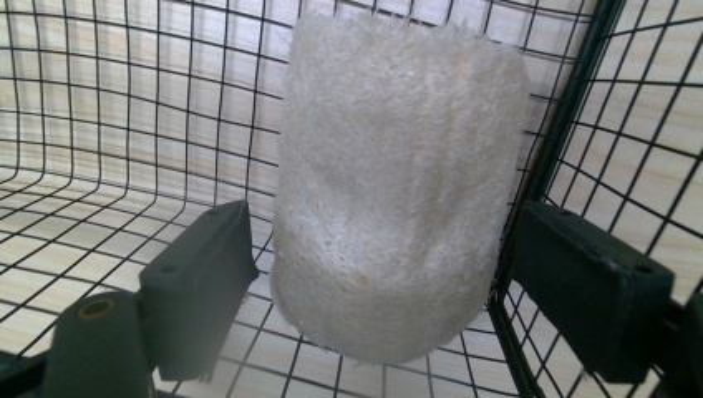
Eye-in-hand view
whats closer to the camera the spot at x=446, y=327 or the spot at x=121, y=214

spot at x=446, y=327

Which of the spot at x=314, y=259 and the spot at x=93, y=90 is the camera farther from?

spot at x=93, y=90

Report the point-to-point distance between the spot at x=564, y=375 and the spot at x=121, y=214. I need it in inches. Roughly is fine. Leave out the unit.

8

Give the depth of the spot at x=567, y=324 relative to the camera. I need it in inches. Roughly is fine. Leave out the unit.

3

